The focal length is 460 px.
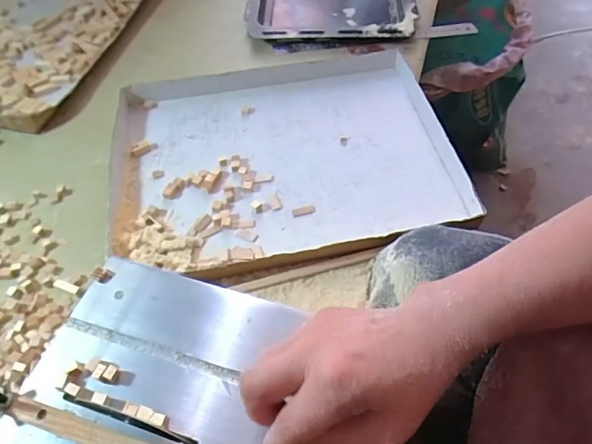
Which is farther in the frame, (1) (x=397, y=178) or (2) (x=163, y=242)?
(1) (x=397, y=178)

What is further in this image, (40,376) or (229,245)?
(229,245)

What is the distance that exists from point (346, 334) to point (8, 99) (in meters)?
0.622

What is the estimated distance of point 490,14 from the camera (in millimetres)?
1085

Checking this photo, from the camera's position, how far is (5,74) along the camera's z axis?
688 millimetres

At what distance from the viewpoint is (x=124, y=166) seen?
0.568 m

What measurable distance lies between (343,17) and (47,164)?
1.644 ft

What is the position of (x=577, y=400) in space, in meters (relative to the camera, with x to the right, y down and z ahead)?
(0.199, 0.127, 0.330)

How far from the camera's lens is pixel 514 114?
1.597 metres

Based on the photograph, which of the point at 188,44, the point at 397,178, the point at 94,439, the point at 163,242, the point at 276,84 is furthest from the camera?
the point at 188,44

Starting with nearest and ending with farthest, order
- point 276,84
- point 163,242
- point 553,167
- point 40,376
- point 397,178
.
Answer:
point 40,376 < point 163,242 < point 397,178 < point 276,84 < point 553,167

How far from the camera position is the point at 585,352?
33.7cm

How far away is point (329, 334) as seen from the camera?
28.4 cm

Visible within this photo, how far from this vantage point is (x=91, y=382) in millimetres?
335

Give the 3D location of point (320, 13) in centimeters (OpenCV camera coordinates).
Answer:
(4.1, -34.3, 75.1)

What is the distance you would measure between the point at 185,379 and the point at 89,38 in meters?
0.621

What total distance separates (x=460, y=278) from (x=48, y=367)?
307 mm

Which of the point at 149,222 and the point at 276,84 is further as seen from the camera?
the point at 276,84

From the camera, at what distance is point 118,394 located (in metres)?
0.331

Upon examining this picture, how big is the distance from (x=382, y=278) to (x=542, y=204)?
1.060m

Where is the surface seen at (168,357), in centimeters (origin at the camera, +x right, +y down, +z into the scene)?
(-9.6, 10.3, 35.0)

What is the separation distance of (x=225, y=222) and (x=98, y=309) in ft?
0.577

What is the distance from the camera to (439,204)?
20.84 inches
